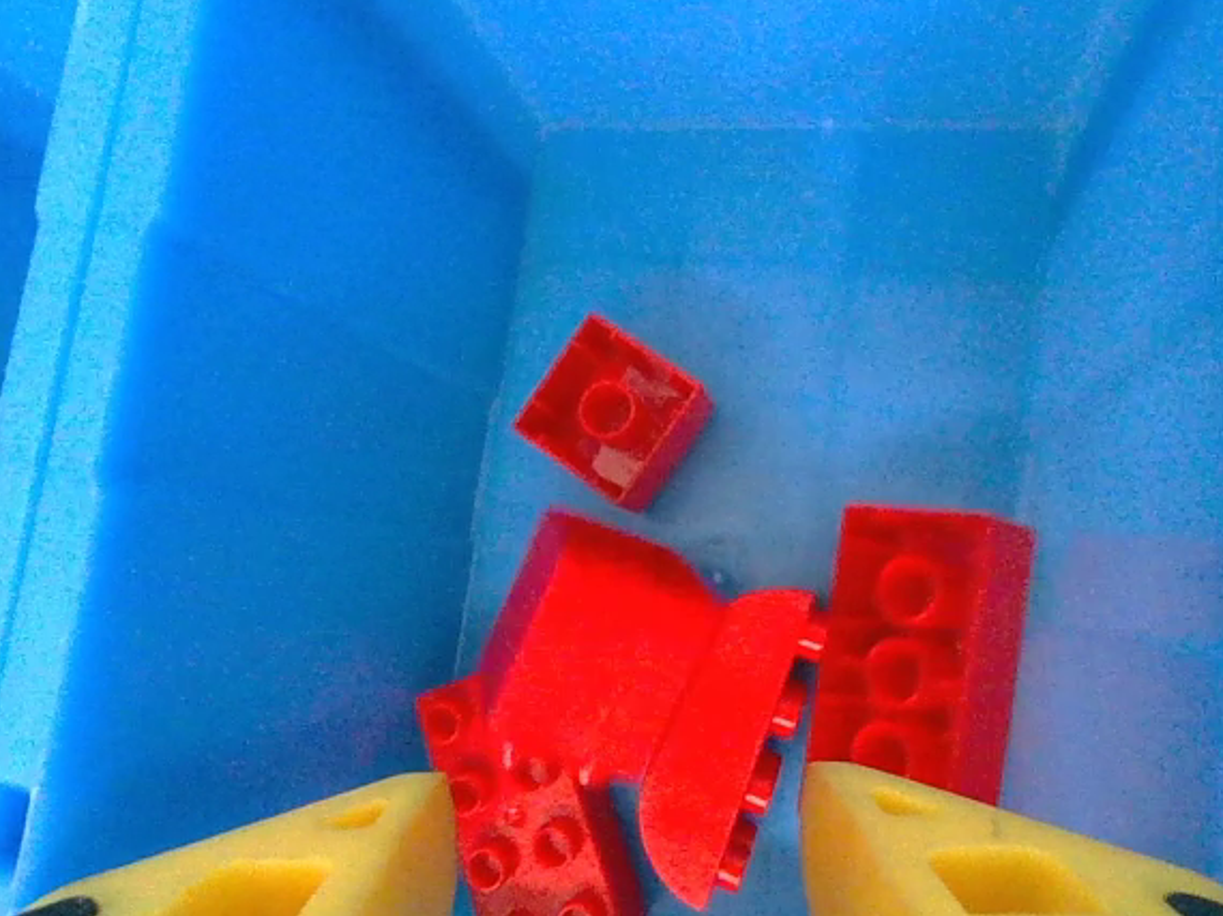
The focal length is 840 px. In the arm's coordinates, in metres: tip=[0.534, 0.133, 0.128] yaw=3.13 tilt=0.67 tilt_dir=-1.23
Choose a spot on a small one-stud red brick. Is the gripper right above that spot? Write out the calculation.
Small one-stud red brick: pixel (612, 412)
Spot straight below the gripper: (721, 744)
Error right in the picture ≈ -0.024 m
Error up in the picture ≈ 0.069 m
Picture right, in the arm's axes = (cos(yaw), sin(yaw)) = (cos(3.13), sin(3.13)) = (-1.000, 0.012)
Picture up, in the arm's axes = (-sin(yaw), cos(yaw)) = (-0.012, -1.000)
Move = error right · picture right + error up · picture up = -0.024 · (-1.000, 0.012) + 0.069 · (-0.012, -1.000) = (0.023, -0.069) m
Target = tip + move = (0.534, 0.133) + (0.023, -0.069) = (0.557, 0.064) m
Length of the move = √(0.023² + (-0.069)²) = 0.073 m
Lined up (within 0.02 m)? 0.073 ≥ 0.02, so no
